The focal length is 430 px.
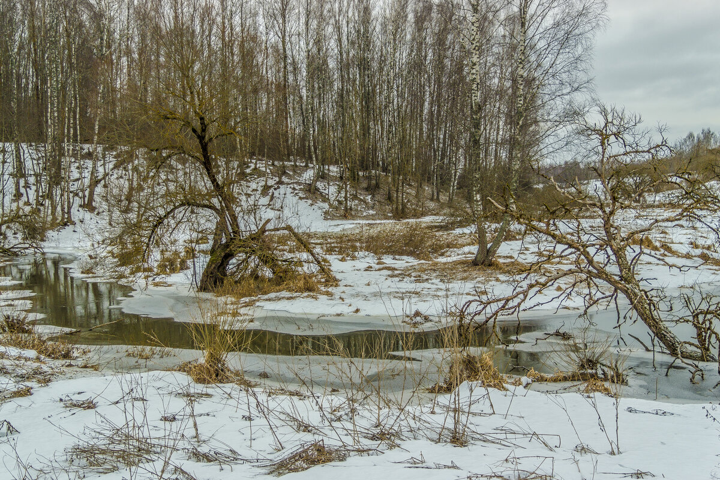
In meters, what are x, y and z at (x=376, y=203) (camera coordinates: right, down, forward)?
(1.12, -2.47, 29.44)

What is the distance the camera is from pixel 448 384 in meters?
5.04

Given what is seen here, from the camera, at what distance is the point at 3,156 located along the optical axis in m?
20.0

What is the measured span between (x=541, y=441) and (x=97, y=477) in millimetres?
3163

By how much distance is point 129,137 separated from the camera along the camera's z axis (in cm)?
1130

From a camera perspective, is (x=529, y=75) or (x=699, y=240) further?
(x=699, y=240)

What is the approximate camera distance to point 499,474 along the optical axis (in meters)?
2.68

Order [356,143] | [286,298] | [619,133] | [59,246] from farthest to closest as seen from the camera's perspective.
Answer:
[356,143] → [59,246] → [286,298] → [619,133]

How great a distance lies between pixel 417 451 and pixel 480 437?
0.69 metres

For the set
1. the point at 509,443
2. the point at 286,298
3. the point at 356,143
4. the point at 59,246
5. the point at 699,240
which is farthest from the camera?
the point at 356,143

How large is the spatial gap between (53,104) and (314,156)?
49.1 ft

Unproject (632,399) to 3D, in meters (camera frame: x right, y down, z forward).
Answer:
(2.89, 1.70, 4.59)

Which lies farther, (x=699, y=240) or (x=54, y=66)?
(x=54, y=66)

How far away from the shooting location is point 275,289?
11070mm

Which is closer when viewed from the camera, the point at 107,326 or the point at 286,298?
the point at 107,326

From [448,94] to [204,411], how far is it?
2803 cm

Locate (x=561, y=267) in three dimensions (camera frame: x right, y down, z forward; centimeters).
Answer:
(601, 82, 1291)

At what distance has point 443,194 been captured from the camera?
34.2 meters

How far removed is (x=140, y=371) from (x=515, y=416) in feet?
14.8

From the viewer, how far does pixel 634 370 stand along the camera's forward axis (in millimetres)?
5863

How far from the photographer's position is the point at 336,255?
15578 millimetres

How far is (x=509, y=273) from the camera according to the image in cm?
1127

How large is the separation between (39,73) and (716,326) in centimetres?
3300
